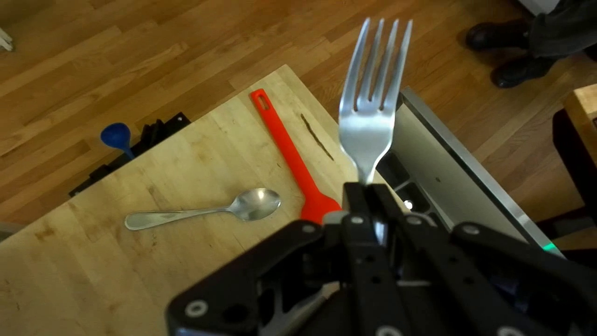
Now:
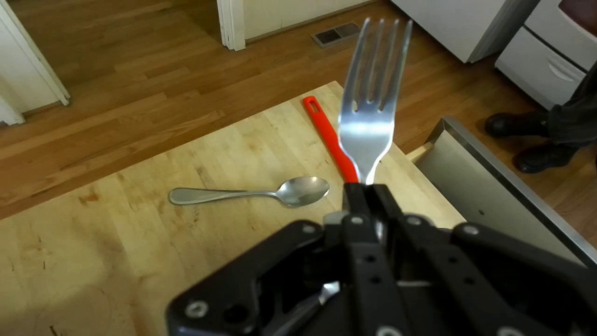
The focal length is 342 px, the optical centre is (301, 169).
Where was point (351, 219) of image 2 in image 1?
on the gripper
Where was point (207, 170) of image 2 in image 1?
[159, 188]
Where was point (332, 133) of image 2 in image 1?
[283, 131]
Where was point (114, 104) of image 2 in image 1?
[64, 44]
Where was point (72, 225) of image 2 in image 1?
[34, 263]
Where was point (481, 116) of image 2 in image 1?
[462, 27]
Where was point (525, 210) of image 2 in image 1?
[475, 185]
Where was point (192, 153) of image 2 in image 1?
[141, 171]
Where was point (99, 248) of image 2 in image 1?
[65, 283]
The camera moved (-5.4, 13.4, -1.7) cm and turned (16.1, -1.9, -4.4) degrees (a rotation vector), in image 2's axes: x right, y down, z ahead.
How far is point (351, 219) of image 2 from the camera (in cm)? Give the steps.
Match in image 1: it moves with the camera, so can't triangulate
Depth by eye ≈ 12.7 cm
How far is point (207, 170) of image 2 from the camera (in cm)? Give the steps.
Match in image 1: (159, 188)
Lens distortion: small
Without the rotation = (159, 188) rotated by (-16.1, 1.9, 4.4) degrees = (160, 276)
Disparity in y = 276 − 170 = 106 px
Pixels from centre = 276 − 169 = 107 px
Depth = (focal length × move down − pixels from centre × move ahead) / disparity = (342 × 13.4 − 107 × (-1.7)) / 106 = (4582.8 − (-181.9)) / 106 = 4764.7 / 106 = 44.9 cm
